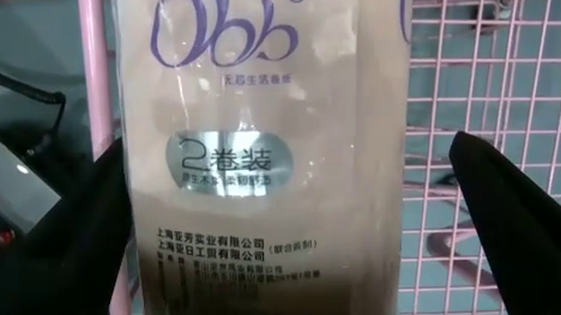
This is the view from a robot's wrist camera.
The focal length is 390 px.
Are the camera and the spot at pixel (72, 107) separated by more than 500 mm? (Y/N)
Y
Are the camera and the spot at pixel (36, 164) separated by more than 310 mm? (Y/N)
Y
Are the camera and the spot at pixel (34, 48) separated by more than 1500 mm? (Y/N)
N
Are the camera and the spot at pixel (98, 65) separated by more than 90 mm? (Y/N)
Y
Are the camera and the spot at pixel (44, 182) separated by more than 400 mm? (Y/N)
Y
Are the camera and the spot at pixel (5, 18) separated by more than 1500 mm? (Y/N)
N
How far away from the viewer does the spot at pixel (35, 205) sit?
Approx. 615 mm
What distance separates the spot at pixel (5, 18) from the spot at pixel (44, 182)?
Approx. 388 mm
